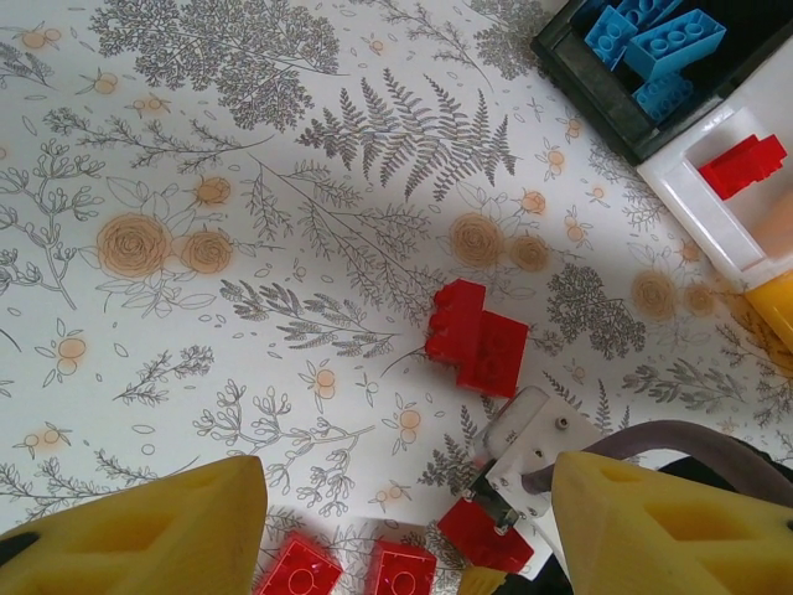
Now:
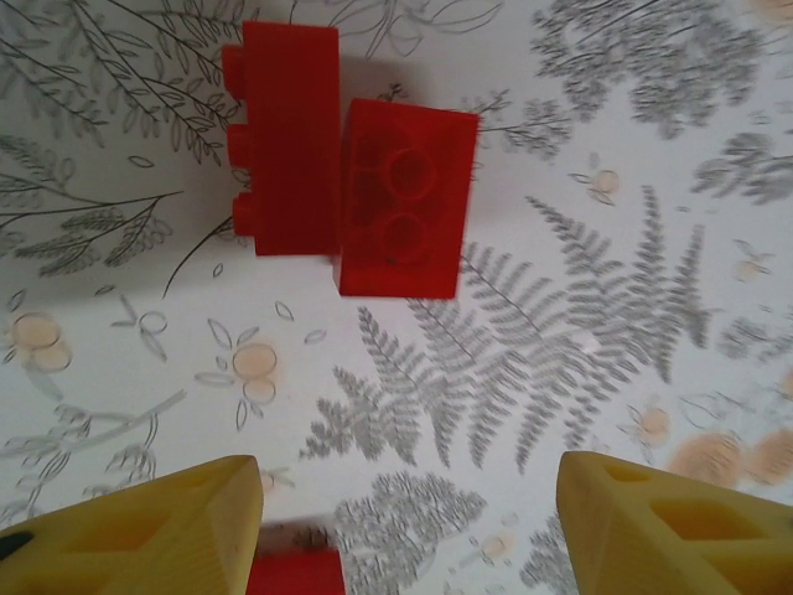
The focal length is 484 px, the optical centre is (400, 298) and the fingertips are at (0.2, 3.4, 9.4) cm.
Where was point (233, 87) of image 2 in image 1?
[443, 298]
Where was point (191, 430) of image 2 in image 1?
[371, 448]
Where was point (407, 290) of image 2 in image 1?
[492, 390]
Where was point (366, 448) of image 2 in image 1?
[452, 487]
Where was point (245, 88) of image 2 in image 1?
[453, 300]
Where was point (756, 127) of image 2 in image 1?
[649, 363]
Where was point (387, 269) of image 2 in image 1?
[486, 378]
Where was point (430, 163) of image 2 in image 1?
[507, 340]
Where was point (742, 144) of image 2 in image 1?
[644, 370]
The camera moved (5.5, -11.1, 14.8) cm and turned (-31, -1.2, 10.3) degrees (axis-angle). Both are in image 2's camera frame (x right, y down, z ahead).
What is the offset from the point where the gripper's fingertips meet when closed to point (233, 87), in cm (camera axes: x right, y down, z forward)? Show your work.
Same point in image 1: (443, 298)
Lens distortion: small
With the camera's turn undone = (443, 298) rotated by (31, 1.2, -10.3) degrees = (434, -3)
Parallax in x = 434 - 233 = 201 px
Pixels from centre = 434 - 400 = 34 px
Depth = (focal length · move right - pixels from centre · move ahead) / parallax = (484 · 5.5 - 34 · 14.8) / 201 = (2662 - 503.2) / 201 = 2158.8 / 201 = 10.7 cm
Right of the camera = (x - centre x) · depth / focal length = (233 - 400) · 10.7 / 484 = -3.7 cm
Down from the camera = (y - centre y) · depth / focal length = (87 - 298) · 10.7 / 484 = -4.7 cm
From the fingertips = (right, down, depth) - fingertips = (-3.7, -4.7, 10.7) - (0.2, 3.4, 9.4) = (-3.9, -8.1, 1.3) cm
Between the fingers? no
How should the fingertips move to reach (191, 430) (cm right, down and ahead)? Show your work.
Same point in image 1: (371, 448)
Lens distortion: small
With the camera's turn undone = (371, 448) rotated by (31, 1.2, -10.3) degrees = (385, 183)
Parallax in y = 183 - 430 = -247 px
Pixels from centre = 183 - 298 = -115 px
Depth = (focal length · move down - pixels from centre · move ahead) / parallax = (484 · (-11.1) - (-115) · 14.8) / (-247) = (-5372.4 - (-1702)) / (-247) = -3670.4 / (-247) = 14.9 cm
Right of the camera = (x - centre x) · depth / focal length = (191 - 400) · 14.9 / 484 = -6.4 cm
Down from the camera = (y - centre y) · depth / focal length = (430 - 298) · 14.9 / 484 = 4.1 cm
From the fingertips = (right, down, depth) - fingertips = (-6.4, 4.1, 14.9) - (0.2, 3.4, 9.4) = (-6.6, 0.7, 5.5) cm
Between the fingers? no
